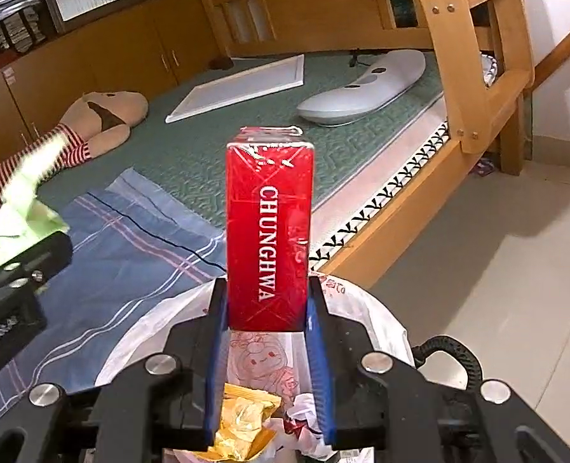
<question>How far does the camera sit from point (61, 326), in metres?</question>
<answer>0.529 metres.</answer>
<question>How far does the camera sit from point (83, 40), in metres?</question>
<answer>1.419 metres.</answer>
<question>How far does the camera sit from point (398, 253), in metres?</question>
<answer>0.655 metres.</answer>
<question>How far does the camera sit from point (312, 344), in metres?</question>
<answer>0.098 metres.</answer>
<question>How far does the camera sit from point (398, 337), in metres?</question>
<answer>0.311 metres.</answer>
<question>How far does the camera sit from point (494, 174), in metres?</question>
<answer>1.111 metres.</answer>
